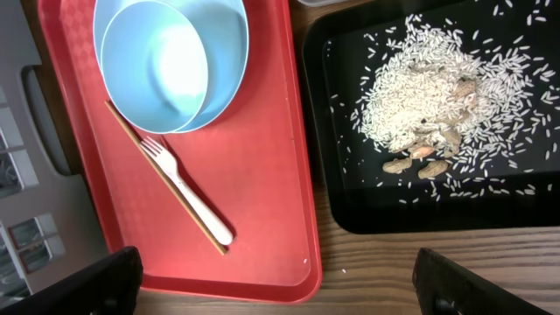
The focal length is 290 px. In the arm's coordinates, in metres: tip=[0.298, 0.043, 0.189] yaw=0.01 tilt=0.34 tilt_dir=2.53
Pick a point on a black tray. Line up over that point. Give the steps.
Black tray: pixel (368, 210)
Spot straight below the gripper: (332, 150)
Gap right in the image ≈ 0.037 m
Gap up in the image ≈ -0.060 m
Image right, in the arm's axes = (cos(yaw), sin(yaw)) = (cos(0.01), sin(0.01)) = (1.000, 0.010)
Image up, in the arm's axes = (-sin(yaw), cos(yaw)) = (-0.010, 1.000)
Move = gap right · image right + gap up · image up = 0.037 · (1.000, 0.010) + (-0.060) · (-0.010, 1.000) = (0.038, -0.060) m
Target = tip + move = (0.298, 0.043) + (0.038, -0.060) = (0.336, -0.017) m
Distance to move = √(0.038² + (-0.060)²) = 0.071 m
Lined up before the move (within 0.02 m)? 0.071 ≥ 0.02, so no
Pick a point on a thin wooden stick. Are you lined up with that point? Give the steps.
Thin wooden stick: pixel (166, 179)
Spot straight below the gripper: (332, 150)
Gap right in the image ≈ -0.197 m
Gap up in the image ≈ -0.052 m
Image right, in the arm's axes = (cos(yaw), sin(yaw)) = (cos(0.01), sin(0.01)) = (1.000, 0.010)
Image up, in the arm's axes = (-sin(yaw), cos(yaw)) = (-0.010, 1.000)
Move = gap right · image right + gap up · image up = -0.197 · (1.000, 0.010) + (-0.052) · (-0.010, 1.000) = (-0.196, -0.054) m
Target = tip + move = (0.298, 0.043) + (-0.196, -0.054) = (0.102, -0.011) m
Distance to move = √((-0.196)² + (-0.054)²) = 0.203 m
Lined up (within 0.02 m)? 0.203 ≥ 0.02, so no
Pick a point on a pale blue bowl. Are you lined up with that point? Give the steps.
Pale blue bowl: pixel (154, 65)
Spot straight below the gripper: (332, 150)
Gap right in the image ≈ -0.201 m
Gap up in the image ≈ 0.081 m
Image right, in the arm's axes = (cos(yaw), sin(yaw)) = (cos(0.01), sin(0.01)) = (1.000, 0.010)
Image up, in the arm's axes = (-sin(yaw), cos(yaw)) = (-0.010, 1.000)
Move = gap right · image right + gap up · image up = -0.201 · (1.000, 0.010) + 0.081 · (-0.010, 1.000) = (-0.202, 0.079) m
Target = tip + move = (0.298, 0.043) + (-0.202, 0.079) = (0.096, 0.122) m
Distance to move = √((-0.202)² + 0.079²) = 0.217 m
Lined up (within 0.02 m)? 0.217 ≥ 0.02, so no
